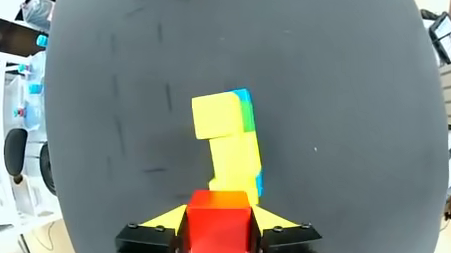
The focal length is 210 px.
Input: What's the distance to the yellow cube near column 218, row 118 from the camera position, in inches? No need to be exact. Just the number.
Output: 6
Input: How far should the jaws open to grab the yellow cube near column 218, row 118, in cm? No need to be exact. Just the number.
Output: 3
